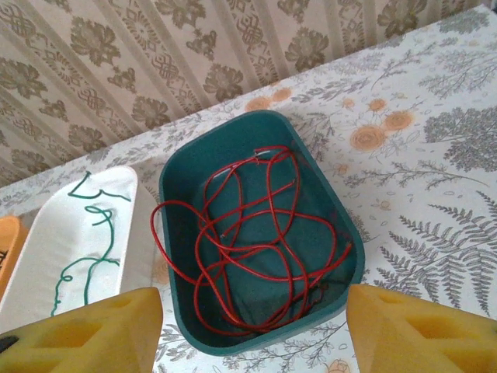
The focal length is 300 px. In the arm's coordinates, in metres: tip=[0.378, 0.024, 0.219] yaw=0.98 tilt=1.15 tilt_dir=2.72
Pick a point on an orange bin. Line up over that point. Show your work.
Orange bin: pixel (18, 238)
Going straight down, the gripper lands: below the image
Error right in the image ≈ -0.371 m
Error up in the image ≈ 0.164 m
Image right, in the arm's axes = (cos(yaw), sin(yaw)) = (cos(0.98), sin(0.98)) = (0.557, 0.830)
Image up, in the arm's axes = (-sin(yaw), cos(yaw)) = (-0.830, 0.557)
Move = error right · image right + error up · image up = -0.371 · (0.557, 0.830) + 0.164 · (-0.830, 0.557) = (-0.343, -0.217) m
Target = tip + move = (0.378, 0.024) + (-0.343, -0.217) = (0.035, -0.193) m
Length of the move = √((-0.343)² + (-0.217)²) = 0.406 m
Lined up to begin with (within 0.02 m)? 0.406 ≥ 0.02, so no
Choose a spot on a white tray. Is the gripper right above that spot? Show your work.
White tray: pixel (63, 236)
Going straight down, the gripper lands: below the image
Error right in the image ≈ -0.355 m
Error up in the image ≈ 0.188 m
Image right, in the arm's axes = (cos(yaw), sin(yaw)) = (cos(0.98), sin(0.98)) = (0.557, 0.830)
Image up, in the arm's axes = (-sin(yaw), cos(yaw)) = (-0.830, 0.557)
Move = error right · image right + error up · image up = -0.355 · (0.557, 0.830) + 0.188 · (-0.830, 0.557) = (-0.354, -0.190) m
Target = tip + move = (0.378, 0.024) + (-0.354, -0.190) = (0.024, -0.166) m
Length of the move = √((-0.354)² + (-0.190)²) = 0.402 m
Lined up (within 0.02 m)? 0.402 ≥ 0.02, so no
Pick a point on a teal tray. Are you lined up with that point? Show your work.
Teal tray: pixel (230, 143)
Going straight down, the gripper lands: below the image
Error right in the image ≈ -0.082 m
Error up in the image ≈ 0.247 m
Image right, in the arm's axes = (cos(yaw), sin(yaw)) = (cos(0.98), sin(0.98)) = (0.557, 0.830)
Image up, in the arm's axes = (-sin(yaw), cos(yaw)) = (-0.830, 0.557)
Move = error right · image right + error up · image up = -0.082 · (0.557, 0.830) + 0.247 · (-0.830, 0.557) = (-0.251, 0.070) m
Target = tip + move = (0.378, 0.024) + (-0.251, 0.070) = (0.127, 0.094) m
Length of the move = √((-0.251)² + 0.070²) = 0.261 m
Lined up (within 0.02 m)? 0.261 ≥ 0.02, so no
